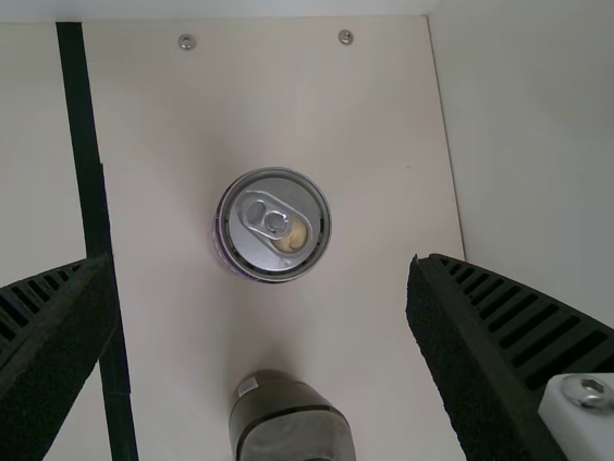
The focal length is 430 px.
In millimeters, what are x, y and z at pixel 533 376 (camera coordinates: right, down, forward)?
(38, 24, 71)

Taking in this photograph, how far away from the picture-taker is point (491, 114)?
35.1 centimetres

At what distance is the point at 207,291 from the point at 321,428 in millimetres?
157

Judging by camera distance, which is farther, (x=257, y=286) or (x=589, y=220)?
(x=257, y=286)

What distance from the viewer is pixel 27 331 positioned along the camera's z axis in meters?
0.08

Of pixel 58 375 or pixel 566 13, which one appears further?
pixel 566 13

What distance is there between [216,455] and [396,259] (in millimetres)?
219

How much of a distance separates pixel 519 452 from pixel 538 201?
298mm

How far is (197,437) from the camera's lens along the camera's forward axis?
32.6 cm

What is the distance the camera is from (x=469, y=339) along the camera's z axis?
8.0 centimetres

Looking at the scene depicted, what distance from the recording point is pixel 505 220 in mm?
352

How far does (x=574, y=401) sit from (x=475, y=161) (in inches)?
13.57

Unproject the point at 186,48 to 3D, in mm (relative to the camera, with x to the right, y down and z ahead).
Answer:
(-99, -150, 351)

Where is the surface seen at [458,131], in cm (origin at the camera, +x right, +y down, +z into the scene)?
(13.7, -8.9, 39.2)

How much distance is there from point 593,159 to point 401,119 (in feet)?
0.54

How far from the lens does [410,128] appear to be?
0.40m

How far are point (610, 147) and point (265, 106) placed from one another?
0.25 meters

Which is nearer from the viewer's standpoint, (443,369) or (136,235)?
(443,369)

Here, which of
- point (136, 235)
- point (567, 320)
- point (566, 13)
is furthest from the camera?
point (136, 235)

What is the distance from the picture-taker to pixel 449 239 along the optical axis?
396 millimetres

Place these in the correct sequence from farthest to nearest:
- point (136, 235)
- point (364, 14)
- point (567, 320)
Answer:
point (364, 14), point (136, 235), point (567, 320)

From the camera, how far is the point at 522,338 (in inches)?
3.11

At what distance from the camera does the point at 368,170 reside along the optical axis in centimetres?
38.2
